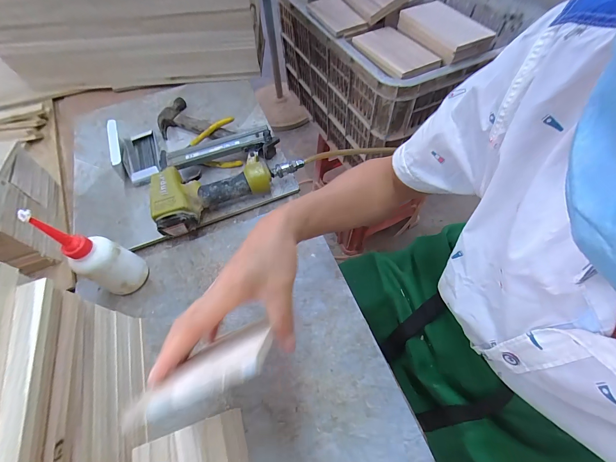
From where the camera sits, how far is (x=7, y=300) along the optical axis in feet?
0.778

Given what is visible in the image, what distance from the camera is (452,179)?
29.7cm

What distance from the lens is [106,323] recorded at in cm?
33.6

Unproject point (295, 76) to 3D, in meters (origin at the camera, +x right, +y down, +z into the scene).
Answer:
(-0.040, -0.480, 0.859)

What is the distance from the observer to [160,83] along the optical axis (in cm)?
67.0

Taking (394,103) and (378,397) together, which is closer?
(378,397)

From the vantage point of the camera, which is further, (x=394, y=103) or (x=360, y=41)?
(x=360, y=41)

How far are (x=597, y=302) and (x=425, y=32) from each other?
560mm

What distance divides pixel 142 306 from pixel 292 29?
746mm

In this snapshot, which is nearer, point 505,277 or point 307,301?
point 505,277

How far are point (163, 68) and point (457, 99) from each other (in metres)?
0.657

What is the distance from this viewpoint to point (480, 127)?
0.239 meters

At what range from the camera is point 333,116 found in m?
0.740

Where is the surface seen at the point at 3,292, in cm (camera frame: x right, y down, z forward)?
(-26.4, 5.3, 24.0)

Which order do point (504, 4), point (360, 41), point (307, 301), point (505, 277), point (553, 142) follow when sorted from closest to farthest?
point (553, 142), point (505, 277), point (307, 301), point (360, 41), point (504, 4)

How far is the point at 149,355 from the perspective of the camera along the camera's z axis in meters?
0.382

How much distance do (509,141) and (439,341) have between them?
1.001 ft

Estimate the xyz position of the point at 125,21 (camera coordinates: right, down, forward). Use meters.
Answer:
(-0.368, -0.422, 0.558)

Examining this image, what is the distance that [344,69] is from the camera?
1.962 ft

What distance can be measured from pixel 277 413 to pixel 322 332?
0.111m

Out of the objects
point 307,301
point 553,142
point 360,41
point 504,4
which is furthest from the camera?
point 504,4

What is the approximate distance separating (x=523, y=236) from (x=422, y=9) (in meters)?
0.526

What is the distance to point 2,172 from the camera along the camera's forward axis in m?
0.409
